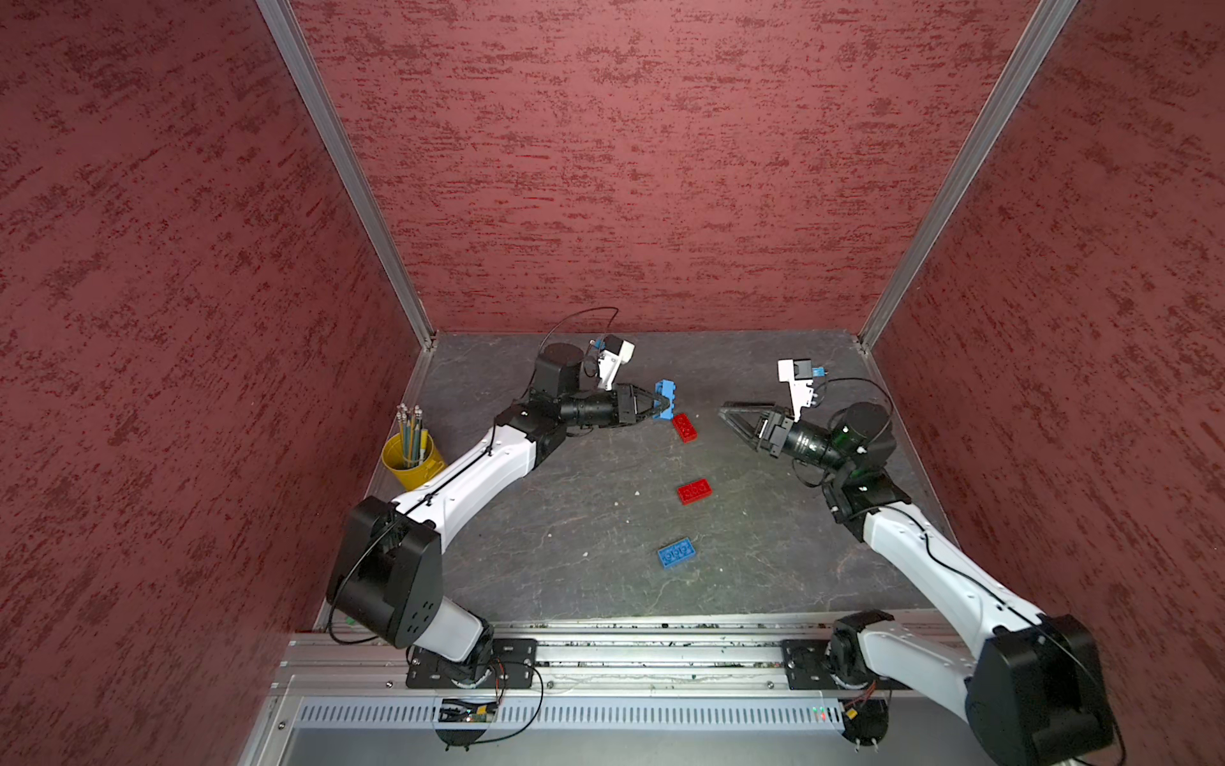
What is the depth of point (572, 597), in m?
0.824
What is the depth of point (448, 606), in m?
0.558
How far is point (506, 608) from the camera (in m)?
0.815
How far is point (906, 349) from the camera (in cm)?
111.8
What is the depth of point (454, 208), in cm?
98.2
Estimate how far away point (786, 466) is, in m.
0.996
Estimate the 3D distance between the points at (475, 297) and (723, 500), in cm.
77.5
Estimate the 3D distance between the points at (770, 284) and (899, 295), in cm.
32.2
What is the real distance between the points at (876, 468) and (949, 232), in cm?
65.5
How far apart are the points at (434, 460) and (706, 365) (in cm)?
67.0
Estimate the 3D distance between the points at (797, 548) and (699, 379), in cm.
45.1
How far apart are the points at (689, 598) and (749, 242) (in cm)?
74.9
